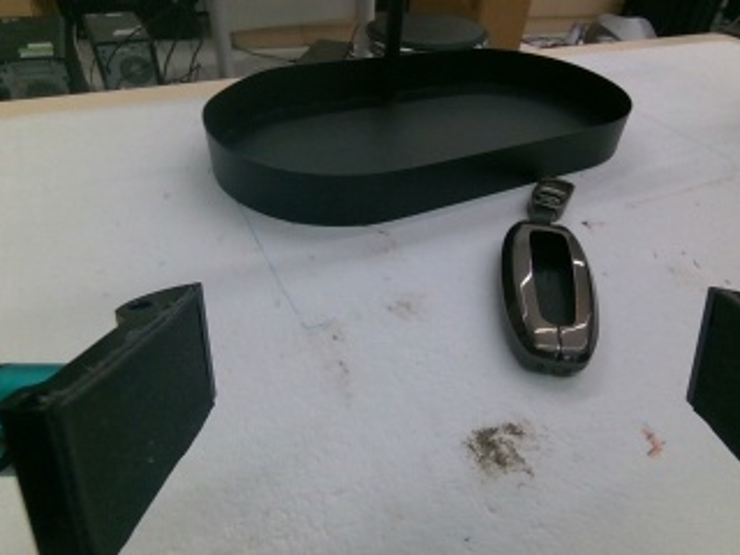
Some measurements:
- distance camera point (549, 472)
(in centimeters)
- It's roughly 16.4cm from the lens.
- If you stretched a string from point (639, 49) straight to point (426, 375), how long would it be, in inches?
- My estimate is 22.0in.
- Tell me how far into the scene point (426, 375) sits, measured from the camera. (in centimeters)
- Around 19.3cm.
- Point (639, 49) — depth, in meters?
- 0.562m from the camera.
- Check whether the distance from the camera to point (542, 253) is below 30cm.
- Yes
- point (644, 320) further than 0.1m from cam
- Yes
